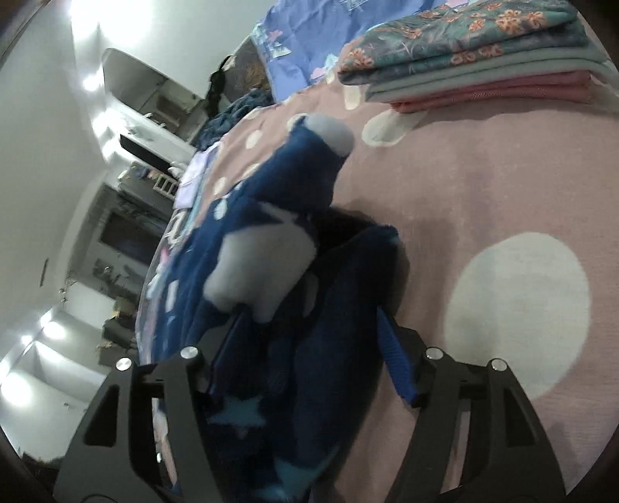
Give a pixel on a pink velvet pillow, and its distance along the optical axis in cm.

The camera can't see the pink velvet pillow from here.

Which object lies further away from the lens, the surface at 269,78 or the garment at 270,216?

the surface at 269,78

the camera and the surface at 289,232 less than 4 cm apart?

nope

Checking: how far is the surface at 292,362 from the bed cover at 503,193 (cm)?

13 cm

